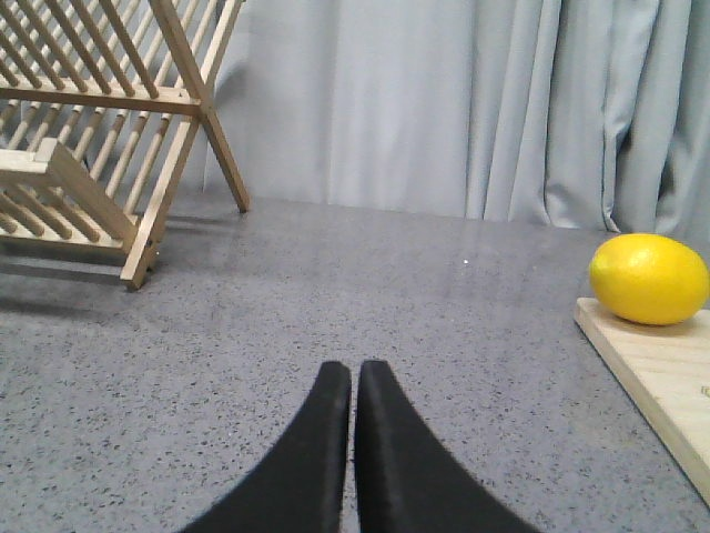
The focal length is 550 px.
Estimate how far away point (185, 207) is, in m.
0.698
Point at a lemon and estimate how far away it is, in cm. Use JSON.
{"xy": [649, 279], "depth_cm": 36.8}
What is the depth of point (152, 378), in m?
0.322
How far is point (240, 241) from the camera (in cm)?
58.6
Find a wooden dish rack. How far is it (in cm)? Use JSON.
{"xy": [105, 117], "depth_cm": 58.3}
